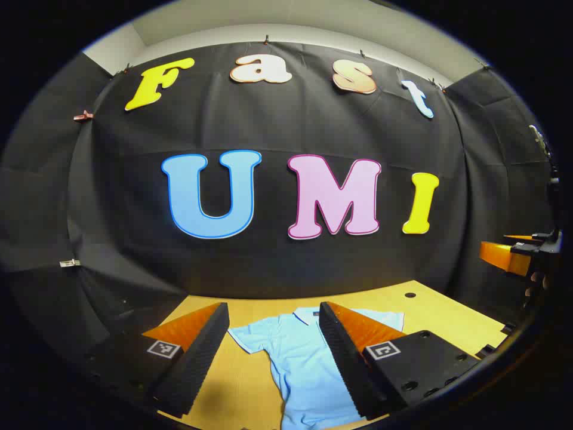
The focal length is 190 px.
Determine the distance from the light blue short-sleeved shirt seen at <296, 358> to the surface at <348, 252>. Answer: about 46.4 cm
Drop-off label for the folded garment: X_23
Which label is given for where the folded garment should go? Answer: X_23
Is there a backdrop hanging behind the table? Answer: Yes, a dark cloth hangs behind the table.
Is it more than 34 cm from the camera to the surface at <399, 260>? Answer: yes
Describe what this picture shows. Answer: A wide-angle view shows a two-fingered gripper over a light blue shirt on a wooden table, with colorful letters on a black cloth behind it.
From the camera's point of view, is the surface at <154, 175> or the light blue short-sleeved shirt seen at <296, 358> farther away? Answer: the surface at <154, 175>
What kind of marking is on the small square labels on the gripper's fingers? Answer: A black-and-white square marker pattern
